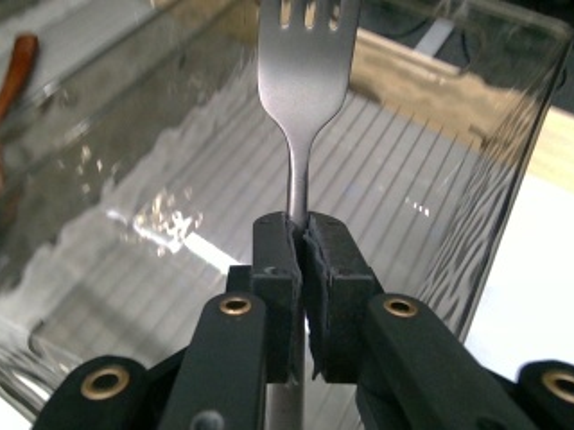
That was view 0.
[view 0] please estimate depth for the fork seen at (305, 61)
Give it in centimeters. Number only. 8.1
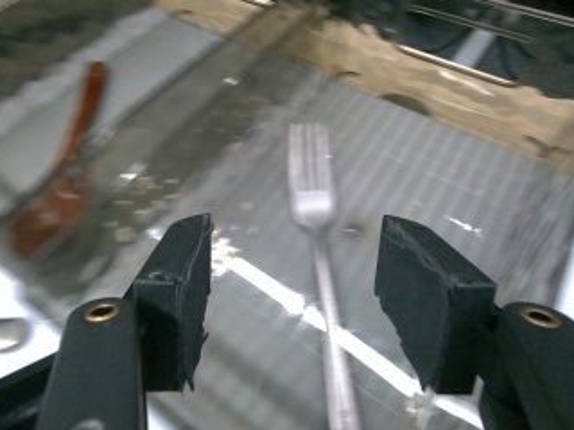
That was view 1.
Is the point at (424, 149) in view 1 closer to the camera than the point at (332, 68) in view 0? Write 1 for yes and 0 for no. 0
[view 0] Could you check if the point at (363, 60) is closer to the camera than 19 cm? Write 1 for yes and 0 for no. 0
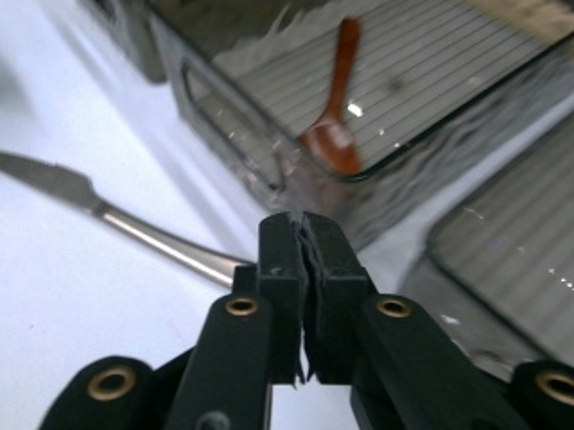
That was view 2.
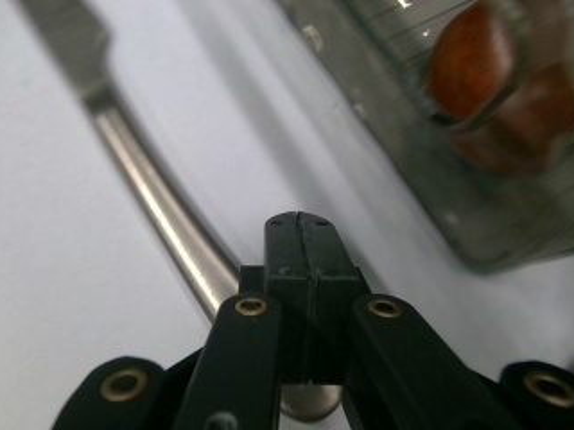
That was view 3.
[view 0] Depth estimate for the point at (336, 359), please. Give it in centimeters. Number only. 7.3
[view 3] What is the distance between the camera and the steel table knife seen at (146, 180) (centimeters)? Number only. 11.7
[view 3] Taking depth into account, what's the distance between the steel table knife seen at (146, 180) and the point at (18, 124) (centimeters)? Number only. 4.8
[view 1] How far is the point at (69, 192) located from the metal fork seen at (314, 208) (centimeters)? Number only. 13.2
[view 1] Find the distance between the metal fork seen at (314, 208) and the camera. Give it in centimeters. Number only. 23.4
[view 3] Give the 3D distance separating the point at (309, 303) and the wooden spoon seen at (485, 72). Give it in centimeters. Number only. 9.4
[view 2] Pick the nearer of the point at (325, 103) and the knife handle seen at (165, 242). knife handle seen at (165, 242)
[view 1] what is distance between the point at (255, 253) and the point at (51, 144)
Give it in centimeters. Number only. 17.3
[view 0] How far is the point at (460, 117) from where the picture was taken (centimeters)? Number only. 25.7
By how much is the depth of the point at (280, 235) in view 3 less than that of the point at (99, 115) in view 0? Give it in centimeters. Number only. 9.8
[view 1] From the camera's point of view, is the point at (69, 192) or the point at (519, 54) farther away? point at (519, 54)
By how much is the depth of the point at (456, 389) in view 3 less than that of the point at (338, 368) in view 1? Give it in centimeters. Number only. 13.4
